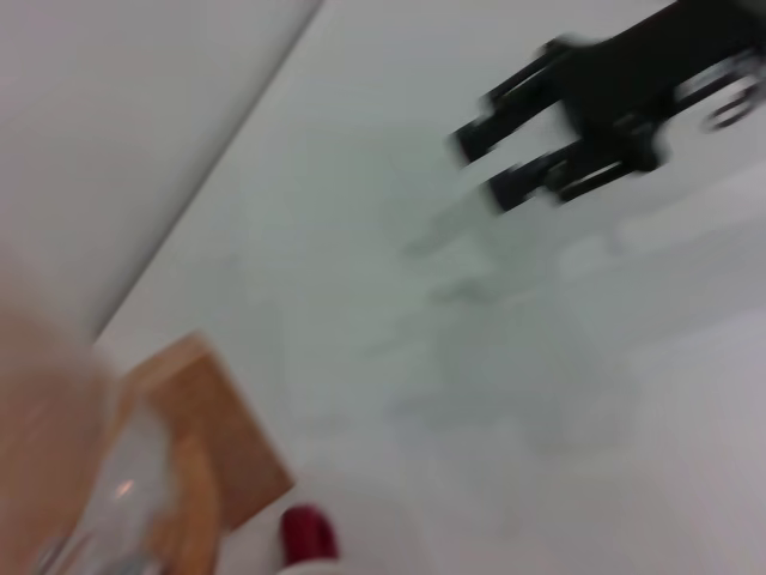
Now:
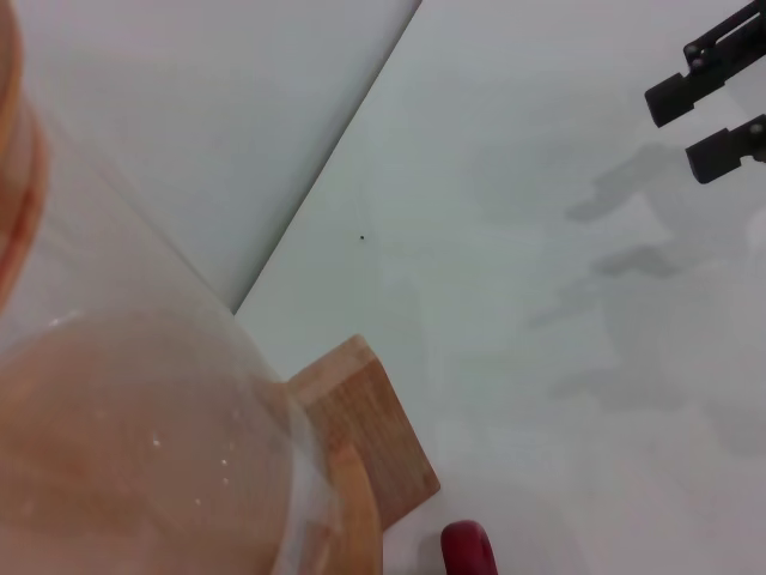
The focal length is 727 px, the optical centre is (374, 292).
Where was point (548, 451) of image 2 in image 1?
[393, 446]
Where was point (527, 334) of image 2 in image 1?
[379, 344]
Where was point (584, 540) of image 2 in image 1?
[420, 524]
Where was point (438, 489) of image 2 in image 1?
[292, 485]
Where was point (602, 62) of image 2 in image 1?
[454, 105]
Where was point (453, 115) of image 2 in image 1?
[321, 149]
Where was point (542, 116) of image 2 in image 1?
[400, 151]
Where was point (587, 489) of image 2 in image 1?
[424, 478]
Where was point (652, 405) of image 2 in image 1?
[483, 402]
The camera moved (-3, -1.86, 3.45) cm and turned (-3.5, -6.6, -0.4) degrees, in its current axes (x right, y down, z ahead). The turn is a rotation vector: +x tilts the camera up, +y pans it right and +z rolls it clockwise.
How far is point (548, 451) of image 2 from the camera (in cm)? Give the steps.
Match in image 1: (393, 446)
Lens distortion: small
Corrected for the turn = (393, 446) rotated by (3.5, 6.6, 0.4) degrees = (476, 402)
Shift in x = 476 - 548 = -72 px
Pixels from centre = 476 - 374 = 102 px
Depth = (focal length · move right - pixels from centre · move ahead) / shift = (727 · (-3) - 102 · 3.45) / (-72) = (-2181 - 351.9) / (-72) = -2532.9 / (-72) = 35.2 cm
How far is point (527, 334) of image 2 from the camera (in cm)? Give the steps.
Match in image 1: (379, 344)
Lens distortion: small
Corrected for the turn = (379, 344) rotated by (3.5, 6.6, 0.4) degrees = (463, 300)
Shift in x = 463 - 527 = -64 px
Pixels from centre = 463 - 374 = 89 px
Depth = (focal length · move right - pixels from centre · move ahead) / shift = (727 · (-3) - 89 · 3.45) / (-64) = (-2181 - 307.05) / (-64) = -2488.05 / (-64) = 38.9 cm
